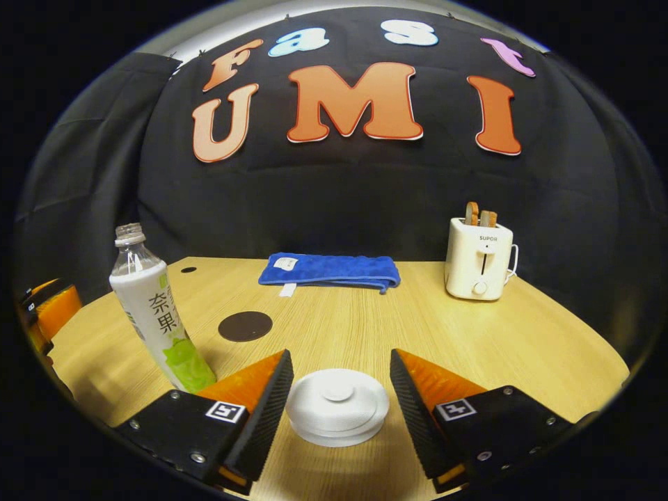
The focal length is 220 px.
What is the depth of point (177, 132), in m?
0.614
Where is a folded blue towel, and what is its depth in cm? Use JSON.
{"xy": [329, 269], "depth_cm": 57.3}
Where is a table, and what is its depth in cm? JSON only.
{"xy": [516, 334], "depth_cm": 26.4}
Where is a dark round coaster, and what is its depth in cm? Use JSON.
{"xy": [245, 326], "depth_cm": 35.3}
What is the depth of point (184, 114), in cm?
58.1
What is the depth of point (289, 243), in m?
0.714
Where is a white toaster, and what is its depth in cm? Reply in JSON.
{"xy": [479, 258], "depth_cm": 38.4}
